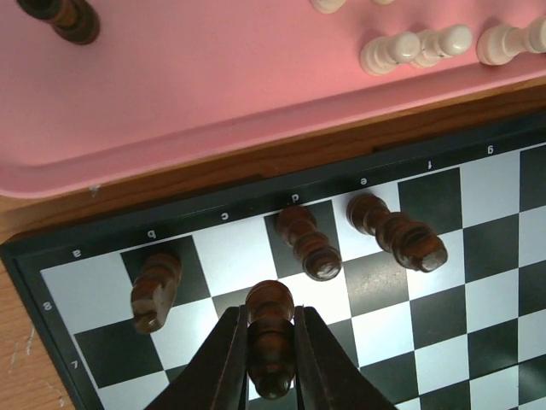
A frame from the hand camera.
Camera-to-board located at column 490, row 183 range? Use a full sentence. The board located at column 490, row 183 appears at a camera distance of 15.9 centimeters.
What depth does the camera see the spot at pixel column 49, row 91 at? Use a full sentence. In this image, the depth of the spot at pixel column 49, row 91 is roughly 13.3 centimeters.
The spot at pixel column 112, row 178 or the spot at pixel column 399, row 339: which one is farther away from the camera? Use a full sentence. Of the spot at pixel column 112, row 178 and the spot at pixel column 399, row 339, the more distant from the viewpoint is the spot at pixel column 399, row 339.
